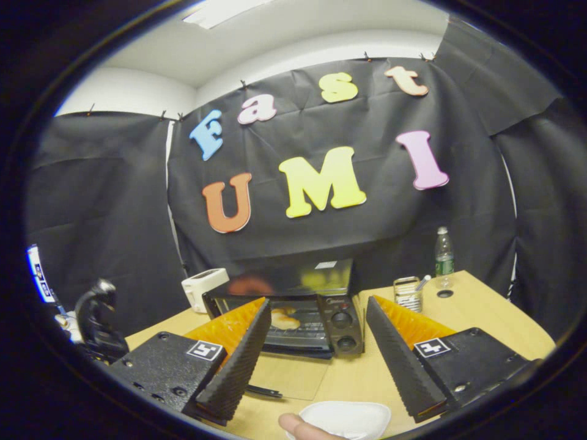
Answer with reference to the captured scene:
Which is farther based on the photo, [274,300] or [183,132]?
[183,132]

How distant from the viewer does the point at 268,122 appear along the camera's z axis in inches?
37.89

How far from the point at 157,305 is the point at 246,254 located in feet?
2.126

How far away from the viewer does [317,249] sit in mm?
838

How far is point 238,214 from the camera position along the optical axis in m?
0.966

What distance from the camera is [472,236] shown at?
57.1 centimetres

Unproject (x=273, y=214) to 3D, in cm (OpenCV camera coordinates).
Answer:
(-9.3, -3.1, 91.1)

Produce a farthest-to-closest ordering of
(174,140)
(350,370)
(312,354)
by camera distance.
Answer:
(174,140) → (312,354) → (350,370)

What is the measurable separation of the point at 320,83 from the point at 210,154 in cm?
81.8

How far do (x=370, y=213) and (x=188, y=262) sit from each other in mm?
1091

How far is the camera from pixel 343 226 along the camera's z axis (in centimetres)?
80.8

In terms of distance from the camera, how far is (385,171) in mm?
755

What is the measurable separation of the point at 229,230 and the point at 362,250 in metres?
0.655

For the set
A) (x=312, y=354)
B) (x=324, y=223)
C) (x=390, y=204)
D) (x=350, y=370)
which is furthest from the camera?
(x=324, y=223)

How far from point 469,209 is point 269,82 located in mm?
1417

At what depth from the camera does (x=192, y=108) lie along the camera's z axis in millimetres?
1522

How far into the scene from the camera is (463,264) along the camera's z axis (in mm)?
582

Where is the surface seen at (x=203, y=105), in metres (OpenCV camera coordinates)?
(-0.728, -1.004, 1.168)

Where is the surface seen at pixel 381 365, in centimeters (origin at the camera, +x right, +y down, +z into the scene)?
(15.6, 31.3, 24.3)

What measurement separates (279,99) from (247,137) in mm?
332

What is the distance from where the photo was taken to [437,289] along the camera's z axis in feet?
1.543

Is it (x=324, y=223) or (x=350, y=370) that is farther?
(x=324, y=223)
